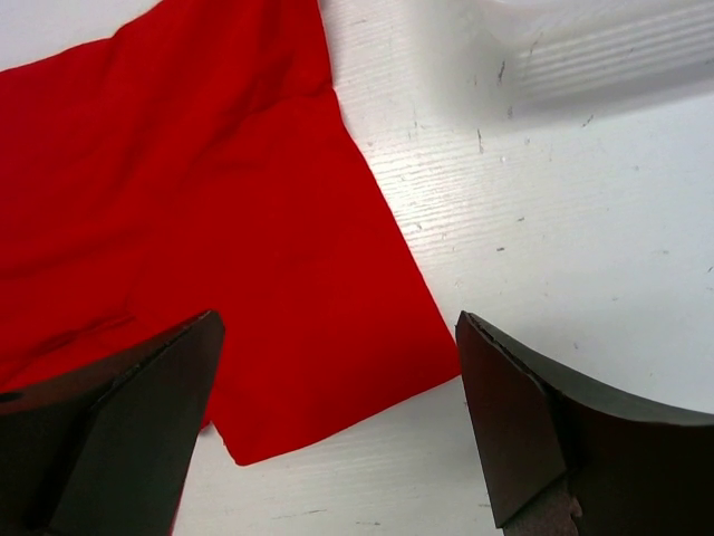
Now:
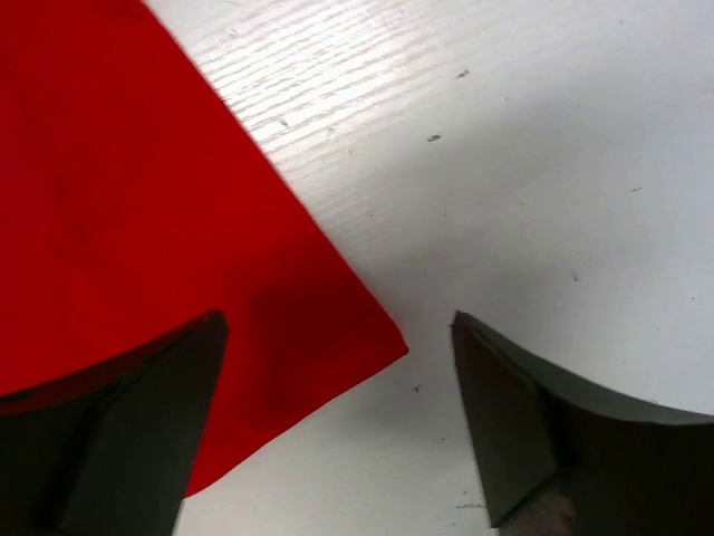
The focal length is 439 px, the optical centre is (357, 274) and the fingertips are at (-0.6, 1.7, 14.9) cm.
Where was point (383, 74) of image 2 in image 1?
[478, 211]
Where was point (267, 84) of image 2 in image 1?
[415, 205]
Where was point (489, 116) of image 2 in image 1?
[532, 243]
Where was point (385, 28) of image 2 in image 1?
[483, 190]
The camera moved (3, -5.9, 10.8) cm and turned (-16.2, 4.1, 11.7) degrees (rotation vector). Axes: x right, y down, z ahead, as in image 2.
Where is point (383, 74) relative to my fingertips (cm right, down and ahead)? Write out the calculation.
Match in image 1: (478, 211)
Lens distortion: small
Corrected for the turn = (478, 211) rotated by (16.2, -4.1, -11.7) degrees = (425, 55)
Disparity in x = 425 − 383 = 42 px
Pixels from centre = 425 − 357 = 68 px
Depth = (focal length × move right − pixels from centre × move ahead) / disparity = (439 × 3 − 68 × 10.8) / 42 = (1317 − 734.4) / 42 = 582.6 / 42 = 13.9 cm
Right of the camera = (x − centre x) × depth / focal length = (383 − 357) × 13.9 / 439 = 0.8 cm
Down from the camera = (y − centre y) × depth / focal length = (74 − 274) × 13.9 / 439 = -6.3 cm
From the fingertips = (right, down, depth) − fingertips = (0.8, -6.3, 13.9) − (-0.6, 1.7, 14.9) = (1.4, -8.0, -1.0) cm
Would the fingertips close on that exact spot? no
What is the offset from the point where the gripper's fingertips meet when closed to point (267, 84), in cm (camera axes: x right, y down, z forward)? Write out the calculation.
Match in image 1: (415, 205)
Lens distortion: small
Corrected for the turn = (415, 205) rotated by (16.2, -4.1, -11.7) degrees = (357, 61)
Disparity in x = 357 − 267 = 90 px
Pixels from centre = 357 − 357 = 0 px
Depth = (focal length × move right − pixels from centre × move ahead) / disparity = (439 × 3 − 0 × 10.8) / 90 = (1317 − 0) / 90 = 1317 / 90 = 14.6 cm
Right of the camera = (x − centre x) × depth / focal length = (267 − 357) × 14.6 / 439 = -3.0 cm
Down from the camera = (y − centre y) × depth / focal length = (84 − 274) × 14.6 / 439 = -6.3 cm
From the fingertips = (right, down, depth) − fingertips = (-3.0, -6.3, 14.6) − (-0.6, 1.7, 14.9) = (-2.4, -8.0, -0.3) cm
Would the fingertips close on that exact spot? no
